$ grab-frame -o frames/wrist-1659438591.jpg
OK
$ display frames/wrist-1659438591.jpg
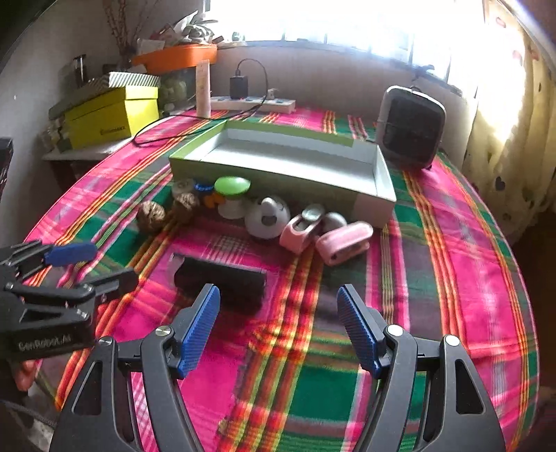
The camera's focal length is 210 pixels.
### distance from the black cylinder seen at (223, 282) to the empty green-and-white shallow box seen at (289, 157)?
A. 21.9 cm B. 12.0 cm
A

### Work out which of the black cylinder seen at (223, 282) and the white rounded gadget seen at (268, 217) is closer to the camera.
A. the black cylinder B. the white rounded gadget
A

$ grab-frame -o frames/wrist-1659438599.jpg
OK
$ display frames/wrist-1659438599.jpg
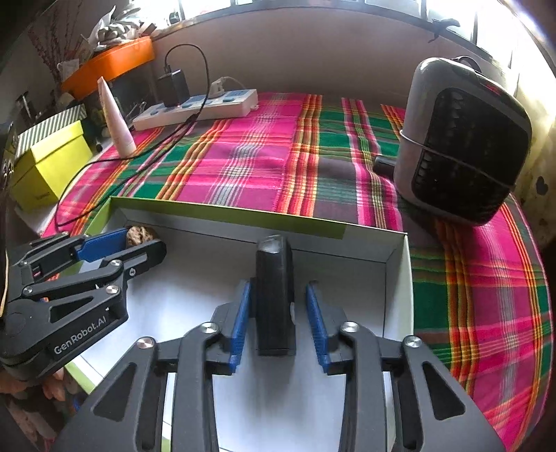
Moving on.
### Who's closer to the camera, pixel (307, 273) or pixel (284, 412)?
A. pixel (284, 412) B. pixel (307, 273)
A

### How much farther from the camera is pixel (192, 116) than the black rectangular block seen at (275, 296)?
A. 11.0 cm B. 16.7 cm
B

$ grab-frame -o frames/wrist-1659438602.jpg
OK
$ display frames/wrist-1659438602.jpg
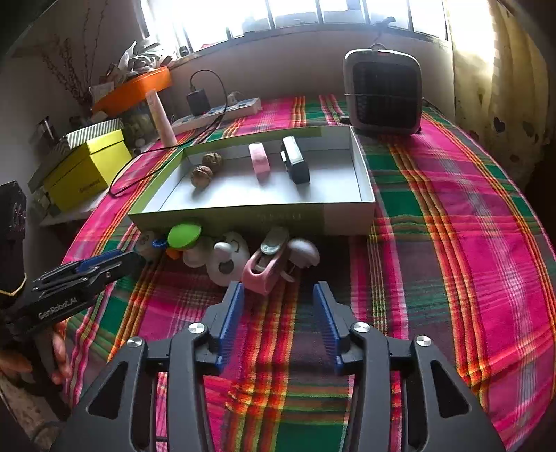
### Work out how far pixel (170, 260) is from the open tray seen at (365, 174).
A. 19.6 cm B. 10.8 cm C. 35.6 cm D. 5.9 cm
A

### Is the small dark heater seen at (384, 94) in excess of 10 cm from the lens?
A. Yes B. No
A

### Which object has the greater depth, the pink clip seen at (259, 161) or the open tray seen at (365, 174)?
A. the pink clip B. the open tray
A

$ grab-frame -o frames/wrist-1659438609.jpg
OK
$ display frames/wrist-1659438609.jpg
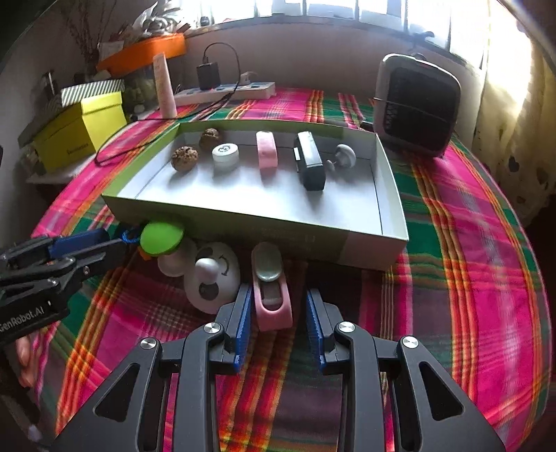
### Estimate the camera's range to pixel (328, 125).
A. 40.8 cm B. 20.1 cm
B

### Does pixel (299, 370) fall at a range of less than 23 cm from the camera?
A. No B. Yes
B

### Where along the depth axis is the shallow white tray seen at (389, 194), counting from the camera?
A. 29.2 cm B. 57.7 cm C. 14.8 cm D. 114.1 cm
C

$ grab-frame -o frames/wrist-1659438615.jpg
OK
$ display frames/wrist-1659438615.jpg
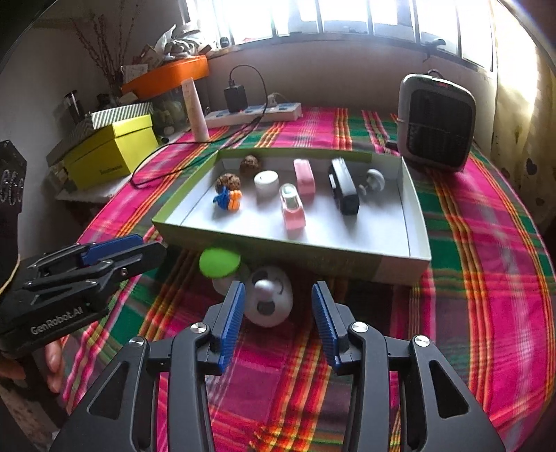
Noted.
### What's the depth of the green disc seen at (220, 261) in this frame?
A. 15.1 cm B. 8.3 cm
A

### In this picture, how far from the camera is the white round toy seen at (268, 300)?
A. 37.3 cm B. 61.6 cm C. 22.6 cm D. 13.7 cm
D

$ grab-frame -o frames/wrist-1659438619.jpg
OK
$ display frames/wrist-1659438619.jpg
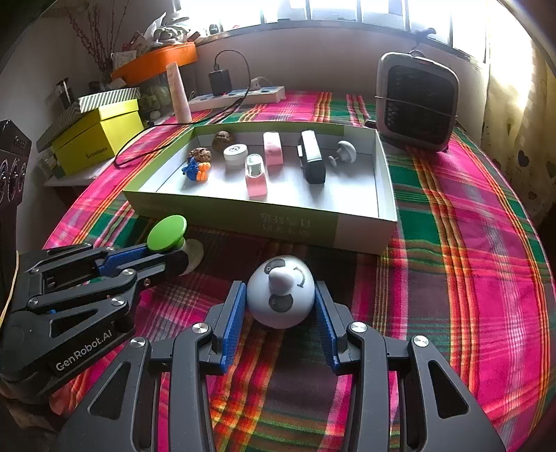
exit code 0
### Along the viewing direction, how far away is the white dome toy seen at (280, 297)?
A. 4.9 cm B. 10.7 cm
B

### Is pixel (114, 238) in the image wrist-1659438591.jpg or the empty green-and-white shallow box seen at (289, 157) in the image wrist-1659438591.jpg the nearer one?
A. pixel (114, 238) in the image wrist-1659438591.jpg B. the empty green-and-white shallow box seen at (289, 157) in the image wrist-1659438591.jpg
A

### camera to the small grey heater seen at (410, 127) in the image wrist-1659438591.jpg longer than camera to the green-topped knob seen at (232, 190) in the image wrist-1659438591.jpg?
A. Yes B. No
A

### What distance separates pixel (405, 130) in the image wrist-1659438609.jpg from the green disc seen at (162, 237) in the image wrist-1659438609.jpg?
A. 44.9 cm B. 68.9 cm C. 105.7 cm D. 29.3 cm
D

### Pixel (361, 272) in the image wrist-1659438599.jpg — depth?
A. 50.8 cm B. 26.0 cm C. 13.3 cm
C

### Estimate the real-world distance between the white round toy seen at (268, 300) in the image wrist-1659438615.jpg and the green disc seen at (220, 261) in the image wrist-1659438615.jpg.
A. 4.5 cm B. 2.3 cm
A

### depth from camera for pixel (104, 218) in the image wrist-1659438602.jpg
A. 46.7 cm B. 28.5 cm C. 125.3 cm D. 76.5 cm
B

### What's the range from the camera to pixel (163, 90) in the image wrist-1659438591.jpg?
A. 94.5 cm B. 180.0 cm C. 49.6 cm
C

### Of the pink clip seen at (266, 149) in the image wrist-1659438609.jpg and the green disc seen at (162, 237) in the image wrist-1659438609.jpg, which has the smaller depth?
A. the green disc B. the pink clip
A

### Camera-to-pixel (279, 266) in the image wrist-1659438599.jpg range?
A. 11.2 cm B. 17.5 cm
A

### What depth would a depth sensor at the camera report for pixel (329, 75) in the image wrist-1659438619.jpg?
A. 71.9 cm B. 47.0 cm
B

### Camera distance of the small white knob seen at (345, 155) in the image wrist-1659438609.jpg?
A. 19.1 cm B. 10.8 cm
A

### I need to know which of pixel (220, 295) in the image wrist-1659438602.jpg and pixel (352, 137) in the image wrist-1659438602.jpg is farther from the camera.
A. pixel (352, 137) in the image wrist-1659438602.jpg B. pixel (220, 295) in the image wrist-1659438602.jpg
A

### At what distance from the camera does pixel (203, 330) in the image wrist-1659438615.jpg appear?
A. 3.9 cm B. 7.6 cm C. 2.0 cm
B

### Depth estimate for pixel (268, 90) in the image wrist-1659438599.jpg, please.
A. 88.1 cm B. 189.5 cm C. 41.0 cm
C

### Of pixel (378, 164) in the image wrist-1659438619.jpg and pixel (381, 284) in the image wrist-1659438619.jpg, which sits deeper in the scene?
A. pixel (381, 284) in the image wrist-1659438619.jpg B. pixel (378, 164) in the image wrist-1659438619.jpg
B

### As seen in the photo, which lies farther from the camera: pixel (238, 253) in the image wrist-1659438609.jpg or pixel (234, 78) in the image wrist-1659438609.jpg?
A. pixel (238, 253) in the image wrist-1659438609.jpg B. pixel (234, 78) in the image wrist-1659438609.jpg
B

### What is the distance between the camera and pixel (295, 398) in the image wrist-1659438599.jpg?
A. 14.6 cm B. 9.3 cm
B

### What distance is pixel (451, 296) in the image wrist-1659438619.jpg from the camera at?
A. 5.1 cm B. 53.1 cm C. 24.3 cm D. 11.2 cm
D

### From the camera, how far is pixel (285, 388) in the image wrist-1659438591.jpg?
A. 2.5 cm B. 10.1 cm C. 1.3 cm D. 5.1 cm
B

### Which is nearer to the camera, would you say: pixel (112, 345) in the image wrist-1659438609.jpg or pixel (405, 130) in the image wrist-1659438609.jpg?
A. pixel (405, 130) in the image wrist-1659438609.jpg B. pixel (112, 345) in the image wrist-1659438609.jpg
B

